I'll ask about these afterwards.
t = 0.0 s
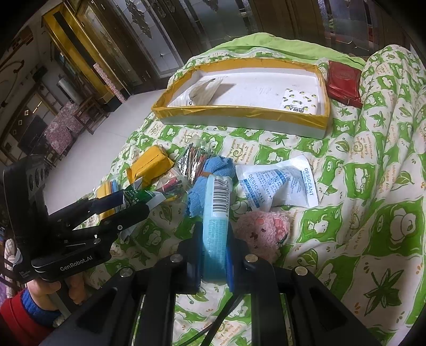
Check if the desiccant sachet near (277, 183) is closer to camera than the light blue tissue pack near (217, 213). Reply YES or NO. NO
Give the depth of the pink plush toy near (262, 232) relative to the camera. 12.8 cm
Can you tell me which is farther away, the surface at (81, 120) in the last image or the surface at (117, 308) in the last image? The surface at (81, 120) in the last image
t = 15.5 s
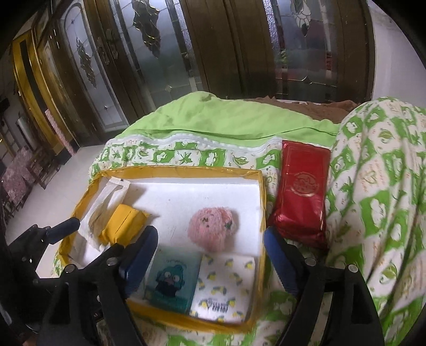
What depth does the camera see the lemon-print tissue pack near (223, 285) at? 13.7 cm
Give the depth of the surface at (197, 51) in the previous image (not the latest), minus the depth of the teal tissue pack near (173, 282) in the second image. 89.6 cm
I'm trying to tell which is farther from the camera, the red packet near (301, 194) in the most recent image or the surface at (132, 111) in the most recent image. The surface at (132, 111) in the most recent image
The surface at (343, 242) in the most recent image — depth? 10.7 cm
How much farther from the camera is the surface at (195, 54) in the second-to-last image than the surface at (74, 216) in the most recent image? 87.0 cm
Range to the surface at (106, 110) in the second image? 126.2 cm
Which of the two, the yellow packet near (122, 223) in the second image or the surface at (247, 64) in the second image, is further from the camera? The surface at (247, 64) in the second image
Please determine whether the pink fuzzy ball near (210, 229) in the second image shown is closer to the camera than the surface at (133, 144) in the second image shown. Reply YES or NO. YES
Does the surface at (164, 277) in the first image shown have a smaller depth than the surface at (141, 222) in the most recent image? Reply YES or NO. YES
